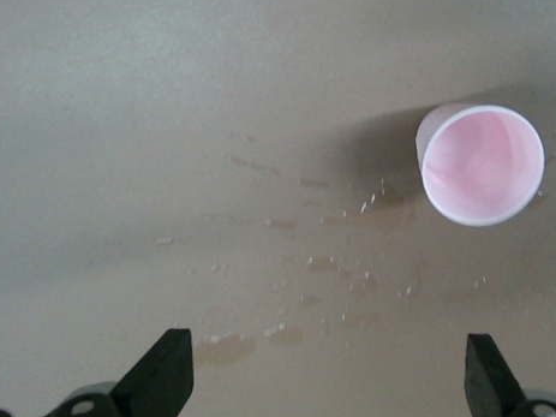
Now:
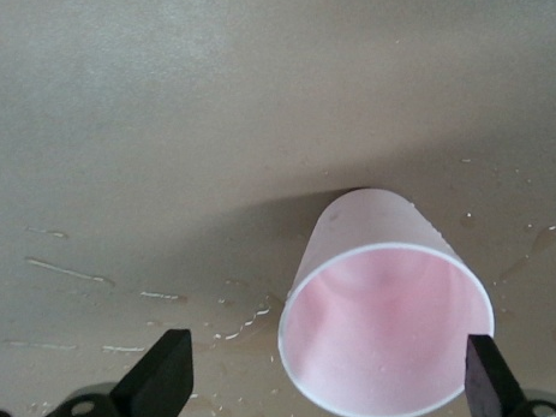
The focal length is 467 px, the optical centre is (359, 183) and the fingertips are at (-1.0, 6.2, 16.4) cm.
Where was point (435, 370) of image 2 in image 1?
[504, 200]
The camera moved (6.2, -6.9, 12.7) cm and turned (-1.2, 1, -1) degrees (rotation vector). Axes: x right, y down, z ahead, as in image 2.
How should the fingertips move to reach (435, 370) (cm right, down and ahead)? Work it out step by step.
Match in image 1: (504, 200)
Lens distortion: small
Without the rotation = (504, 200) rotated by (1.2, -1, 1) degrees = (495, 193)
Shift in y = 193 − 370 = -177 px
Pixels from centre = 193 − 183 = 10 px
Depth = (focal length × move down − pixels from centre × move ahead) ÷ shift = (467 × (-6.9) − 10 × 12.7) ÷ (-177) = (-3222.3 − 127) ÷ (-177) = -3349.3 ÷ (-177) = 18.9 cm
Right of the camera = (x − centre x) × depth ÷ focal length = (435 − 359) × 18.9 ÷ 467 = 3.1 cm
Down from the camera = (y − centre y) × depth ÷ focal length = (370 − 183) × 18.9 ÷ 467 = 7.6 cm
Offset = (right, down, depth) − fingertips = (3.1, 7.6, 18.9) − (-1.0, 6.2, 16.4) = (4.1, 1.4, 2.5) cm
Between the fingers? no
